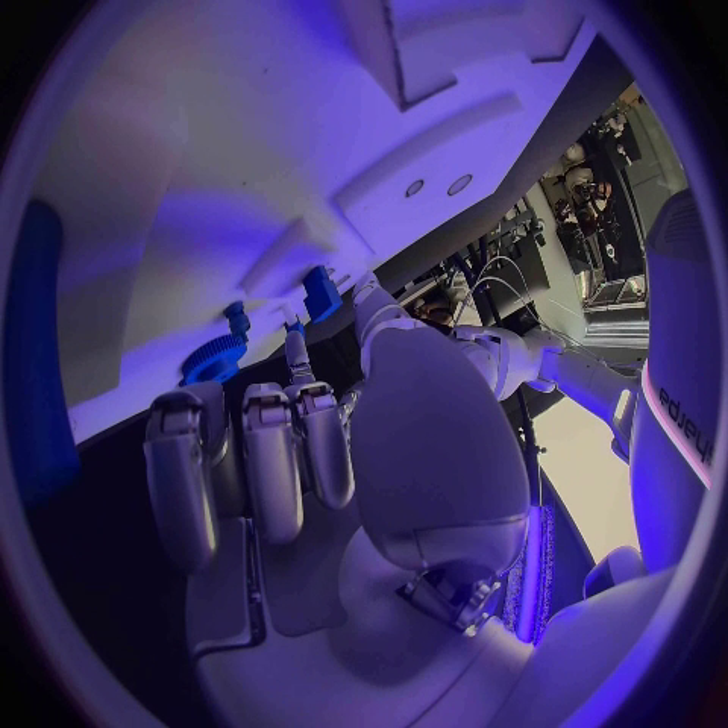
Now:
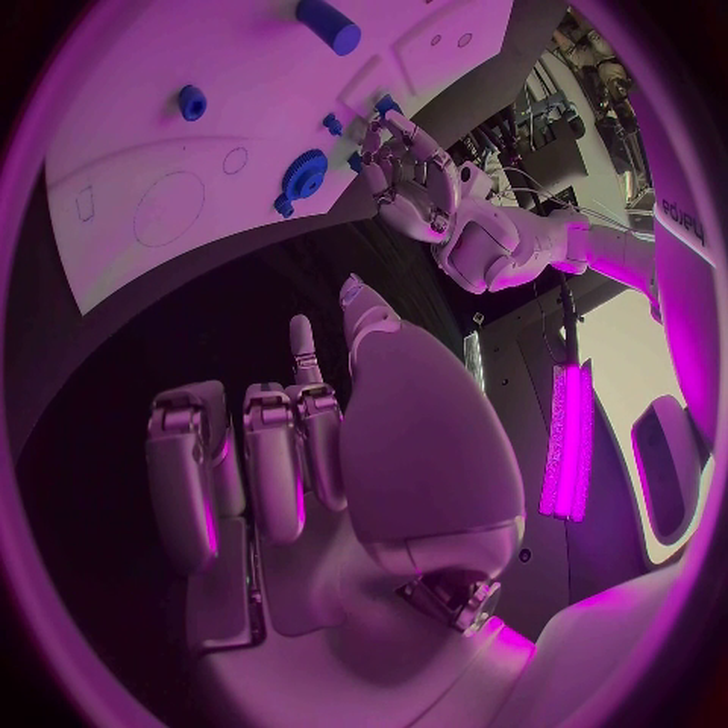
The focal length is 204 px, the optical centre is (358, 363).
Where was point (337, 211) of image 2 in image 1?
[282, 351]
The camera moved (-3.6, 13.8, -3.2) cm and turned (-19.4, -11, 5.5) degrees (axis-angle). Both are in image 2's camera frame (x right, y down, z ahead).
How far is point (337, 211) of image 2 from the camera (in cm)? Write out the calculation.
Match in image 1: (282, 351)
Lens distortion: too large to triangulate
Depth ≈ 42.0 cm
